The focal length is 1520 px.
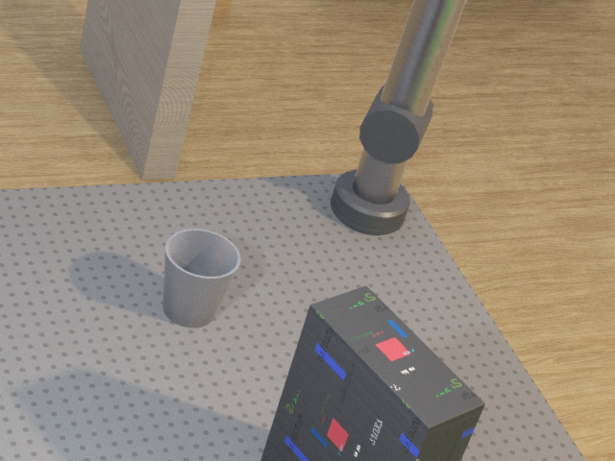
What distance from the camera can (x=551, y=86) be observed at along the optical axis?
152.09 inches

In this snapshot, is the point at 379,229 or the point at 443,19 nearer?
the point at 443,19

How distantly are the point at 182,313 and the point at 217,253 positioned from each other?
0.254 feet

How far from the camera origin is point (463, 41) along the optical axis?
3939 millimetres

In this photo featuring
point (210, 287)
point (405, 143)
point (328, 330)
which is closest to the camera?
point (328, 330)

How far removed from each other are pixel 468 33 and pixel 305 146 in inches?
31.58

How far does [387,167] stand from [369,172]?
25mm

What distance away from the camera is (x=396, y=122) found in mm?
1736

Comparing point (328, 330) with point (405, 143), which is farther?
point (405, 143)

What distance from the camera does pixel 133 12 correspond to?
3133 millimetres

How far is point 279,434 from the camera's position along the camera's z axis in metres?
1.449

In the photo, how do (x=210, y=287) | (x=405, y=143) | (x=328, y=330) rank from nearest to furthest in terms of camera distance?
(x=328, y=330) < (x=210, y=287) < (x=405, y=143)

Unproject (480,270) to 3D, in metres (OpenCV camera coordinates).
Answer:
(0.364, 0.084, 3.184)

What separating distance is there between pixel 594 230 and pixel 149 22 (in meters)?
1.105

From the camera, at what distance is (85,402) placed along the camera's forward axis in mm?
1501

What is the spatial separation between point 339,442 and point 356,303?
0.127 m

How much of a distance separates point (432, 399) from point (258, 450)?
268 mm

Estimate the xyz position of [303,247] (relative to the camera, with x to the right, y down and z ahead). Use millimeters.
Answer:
(-5, 20, 1779)

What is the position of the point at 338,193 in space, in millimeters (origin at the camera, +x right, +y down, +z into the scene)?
(38, -44, 1825)

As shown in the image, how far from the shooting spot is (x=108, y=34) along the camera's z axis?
10.786ft

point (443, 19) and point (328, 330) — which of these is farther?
point (443, 19)

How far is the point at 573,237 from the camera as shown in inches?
132.24

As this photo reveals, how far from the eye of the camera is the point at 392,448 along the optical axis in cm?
131.7
